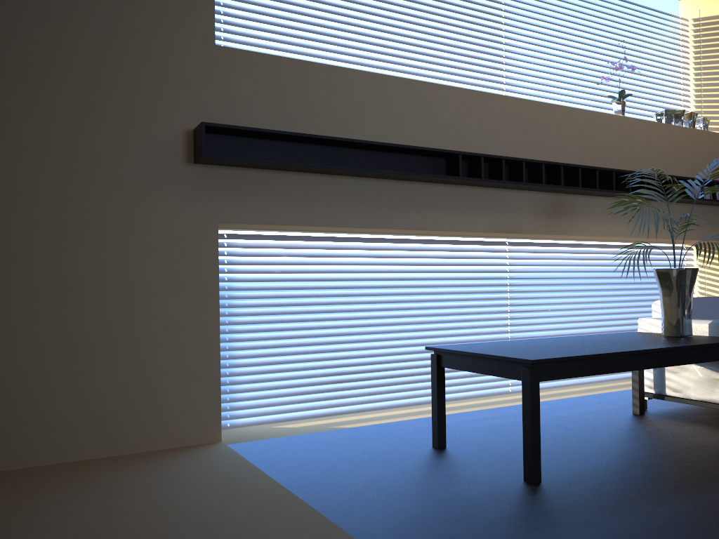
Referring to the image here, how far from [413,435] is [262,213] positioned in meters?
1.76

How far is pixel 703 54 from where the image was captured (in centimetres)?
678

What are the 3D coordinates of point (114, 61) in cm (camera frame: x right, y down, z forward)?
(-145, -133, 369)

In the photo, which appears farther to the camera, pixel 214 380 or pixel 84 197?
pixel 214 380

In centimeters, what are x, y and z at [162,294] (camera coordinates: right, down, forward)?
(-120, 5, 380)

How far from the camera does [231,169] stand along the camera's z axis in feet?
13.2

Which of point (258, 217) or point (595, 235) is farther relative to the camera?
point (595, 235)

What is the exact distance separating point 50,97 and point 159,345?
155cm

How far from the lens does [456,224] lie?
488 centimetres

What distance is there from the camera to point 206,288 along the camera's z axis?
12.9 ft

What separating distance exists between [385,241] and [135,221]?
78.2 inches

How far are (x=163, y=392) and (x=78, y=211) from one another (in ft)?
3.87

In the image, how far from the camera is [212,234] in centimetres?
396

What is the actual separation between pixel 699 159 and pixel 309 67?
436 cm

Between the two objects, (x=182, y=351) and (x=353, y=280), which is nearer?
(x=182, y=351)

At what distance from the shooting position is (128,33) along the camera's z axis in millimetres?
3731

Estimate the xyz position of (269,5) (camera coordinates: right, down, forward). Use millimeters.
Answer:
(-657, -2039, 4531)

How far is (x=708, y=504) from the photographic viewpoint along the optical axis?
2.69 m

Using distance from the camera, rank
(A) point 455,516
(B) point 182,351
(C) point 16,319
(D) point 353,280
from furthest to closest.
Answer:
(D) point 353,280 > (B) point 182,351 > (C) point 16,319 > (A) point 455,516

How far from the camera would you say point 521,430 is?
4.13m

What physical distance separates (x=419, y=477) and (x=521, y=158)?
2.85 m

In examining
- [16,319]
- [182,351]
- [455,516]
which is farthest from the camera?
[182,351]

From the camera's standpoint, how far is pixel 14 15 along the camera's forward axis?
11.3 ft
